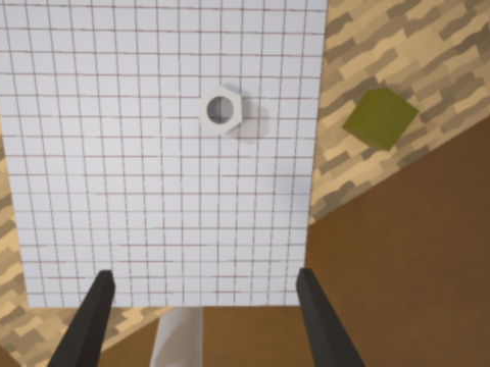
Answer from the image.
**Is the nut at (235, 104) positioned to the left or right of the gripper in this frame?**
Right

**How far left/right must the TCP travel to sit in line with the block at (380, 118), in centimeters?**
15.5 cm to the right

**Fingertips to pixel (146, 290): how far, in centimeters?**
Approximately 23.2 cm

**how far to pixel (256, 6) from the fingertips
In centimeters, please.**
Approximately 24.9 cm

